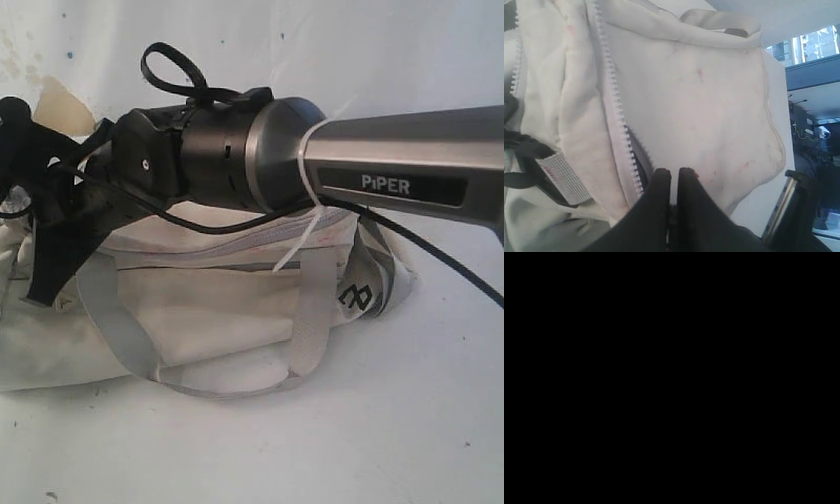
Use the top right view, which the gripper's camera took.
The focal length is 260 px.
1. Determine whether pixel (x=704, y=228) is positioned farther from the camera than pixel (x=830, y=121).
no
2. Which is further into the scene, pixel (x=792, y=25) or pixel (x=781, y=93)? Tell me briefly.
pixel (x=781, y=93)
3. the depth at pixel (x=776, y=192)? No need to be exact. Tell me briefly.
Roughly 710 millimetres from the viewpoint.
4. From the camera, how far is pixel (x=639, y=235)? No need to be exact. Answer in a sentence.
Its depth is about 66 millimetres.
5. What's the depth of pixel (x=837, y=134) in this frame? No need to be exact. Answer in a sentence.
The depth is 3753 millimetres.
6. How far do you reckon pixel (x=776, y=192) is from pixel (x=830, y=121)? No need to be exact. Tell me briefly.
About 3666 millimetres apart.
7. I'm wondering how far pixel (x=704, y=228) is from pixel (x=639, y=235). No need to be exact. Tell me briefly.
Somewhere around 18 millimetres.
